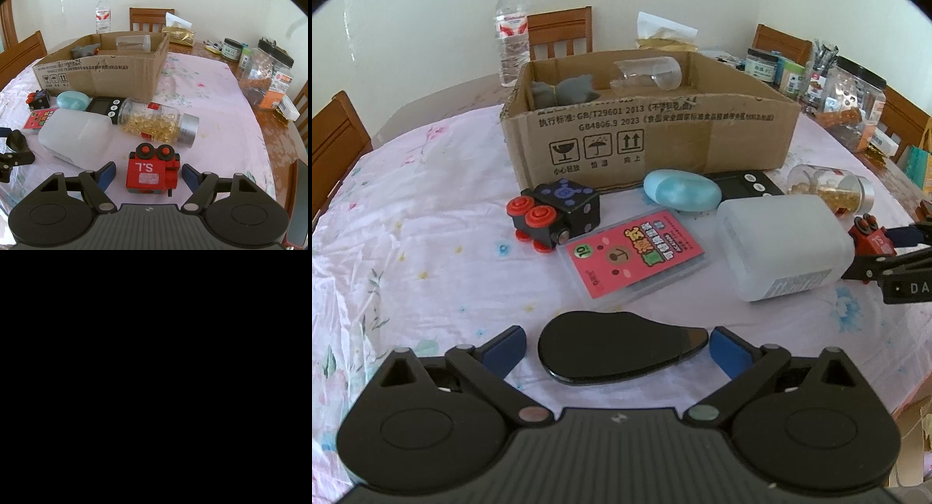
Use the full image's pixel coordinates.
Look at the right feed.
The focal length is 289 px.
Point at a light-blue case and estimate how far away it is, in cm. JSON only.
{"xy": [682, 189], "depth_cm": 18.8}
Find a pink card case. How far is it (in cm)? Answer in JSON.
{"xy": [633, 255], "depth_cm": 17.5}
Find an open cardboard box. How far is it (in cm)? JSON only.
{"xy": [648, 127], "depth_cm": 19.2}
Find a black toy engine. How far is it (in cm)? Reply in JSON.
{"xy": [556, 217], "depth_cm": 17.2}
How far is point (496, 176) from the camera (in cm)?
24.8
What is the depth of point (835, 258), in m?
0.143
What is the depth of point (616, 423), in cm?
5.6
